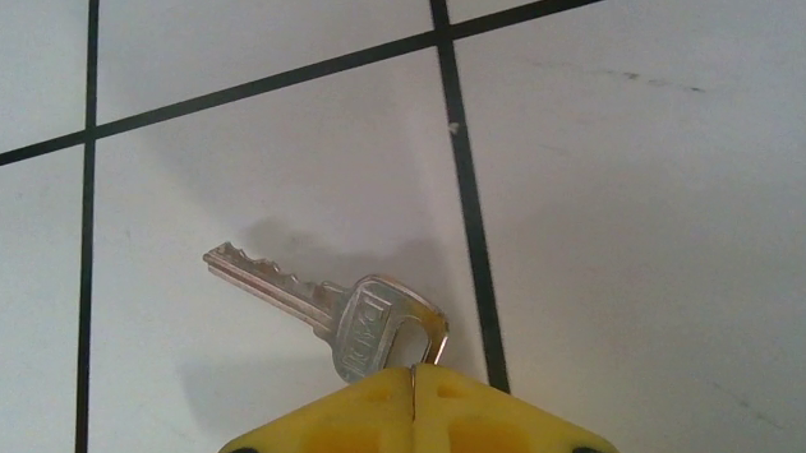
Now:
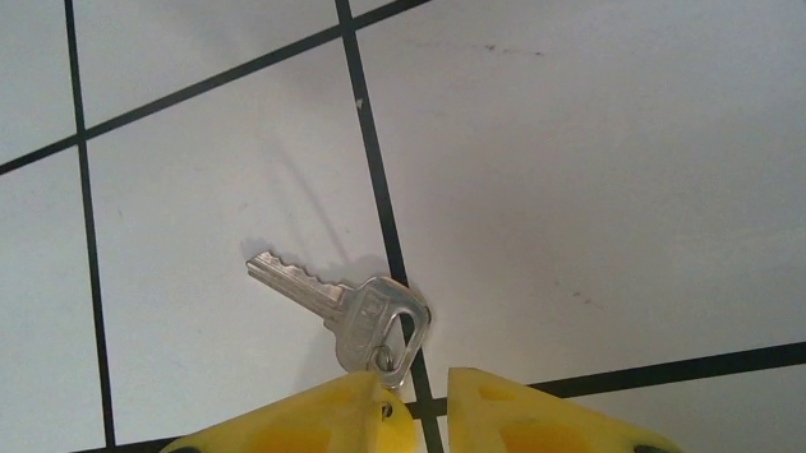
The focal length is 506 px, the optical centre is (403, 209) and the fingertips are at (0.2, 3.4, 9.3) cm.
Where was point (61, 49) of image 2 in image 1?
[79, 32]
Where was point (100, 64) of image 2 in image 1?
[124, 53]
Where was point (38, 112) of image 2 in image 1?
[41, 104]
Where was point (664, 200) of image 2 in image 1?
out of view
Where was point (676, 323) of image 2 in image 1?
out of view
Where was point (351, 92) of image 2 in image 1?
[444, 112]
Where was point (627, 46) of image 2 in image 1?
out of view
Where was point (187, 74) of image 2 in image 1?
[231, 74]
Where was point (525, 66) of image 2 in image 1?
[678, 103]
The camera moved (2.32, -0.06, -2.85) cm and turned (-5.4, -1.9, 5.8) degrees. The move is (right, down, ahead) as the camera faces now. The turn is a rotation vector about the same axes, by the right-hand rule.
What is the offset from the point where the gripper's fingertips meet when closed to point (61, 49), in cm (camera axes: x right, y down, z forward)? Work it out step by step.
Match in image 1: (79, 32)
Lens distortion: small
Without the rotation = (79, 32) rotated by (5.4, 1.9, -5.8) degrees = (73, 15)
Parallax in y = 15 - 49 = -34 px
Pixels from centre = 15 - 209 = -194 px
Depth = (focal length × move down - pixels from centre × move ahead) / parallax = (506 × (-0.06) - (-194) × (-2.85)) / (-34) = (-30.36 - 552.9) / (-34) = -583.26 / (-34) = 17.2 cm
Right of the camera ≈ -11.8 cm
Down from the camera ≈ -5.5 cm
From the fingertips = (right, down, depth) - fingertips = (-11.8, -5.5, 17.2) - (0.2, 3.4, 9.3) = (-12.0, -8.9, 7.9) cm
Between the fingers? no
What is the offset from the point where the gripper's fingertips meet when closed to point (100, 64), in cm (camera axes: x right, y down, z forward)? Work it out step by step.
Match in image 1: (124, 53)
Lens distortion: small
Without the rotation = (124, 53) rotated by (5.4, 1.9, -5.8) degrees = (120, 32)
Parallax in y = 32 - 64 = -32 px
Pixels from centre = 32 - 209 = -177 px
Depth = (focal length × move down - pixels from centre × move ahead) / parallax = (506 × (-0.06) - (-177) × (-2.85)) / (-32) = (-30.36 - 504.45) / (-32) = -534.81 / (-32) = 16.7 cm
Right of the camera = (x - centre x) × depth / focal length = (100 - 403) × 16.7 / 506 = -10.0 cm
Down from the camera = (y - centre y) × depth / focal length = (64 - 209) × 16.7 / 506 = -4.8 cm
From the fingertips = (right, down, depth) - fingertips = (-10.0, -4.8, 16.7) - (0.2, 3.4, 9.3) = (-10.2, -8.2, 7.4) cm
Between the fingers? no
